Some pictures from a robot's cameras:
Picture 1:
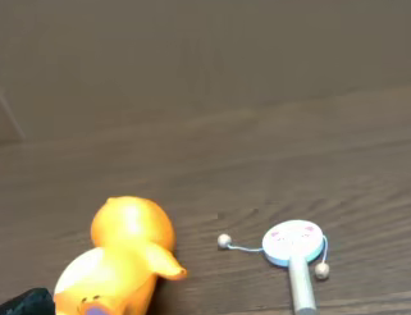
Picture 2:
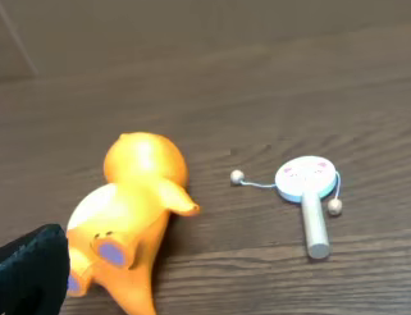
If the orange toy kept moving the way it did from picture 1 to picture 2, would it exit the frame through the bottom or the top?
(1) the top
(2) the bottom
1
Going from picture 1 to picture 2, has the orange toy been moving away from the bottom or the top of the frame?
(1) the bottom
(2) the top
1
